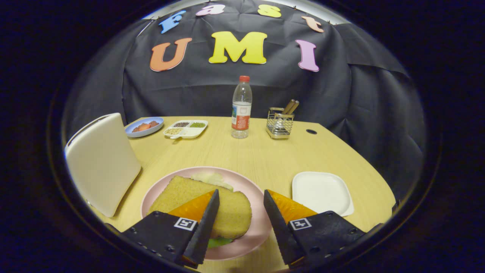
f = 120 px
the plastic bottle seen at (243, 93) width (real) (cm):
5.7
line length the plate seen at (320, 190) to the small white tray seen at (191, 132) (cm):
44.8
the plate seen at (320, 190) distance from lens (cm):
21.3
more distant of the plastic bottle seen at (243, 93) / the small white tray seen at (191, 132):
small white tray
